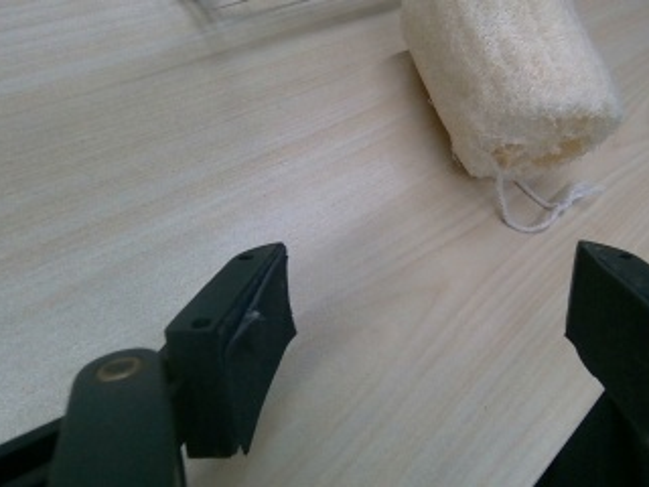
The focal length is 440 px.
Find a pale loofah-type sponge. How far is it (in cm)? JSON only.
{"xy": [514, 74], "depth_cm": 14.4}
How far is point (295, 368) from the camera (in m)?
0.13
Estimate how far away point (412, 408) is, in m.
0.14
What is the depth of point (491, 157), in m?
0.16
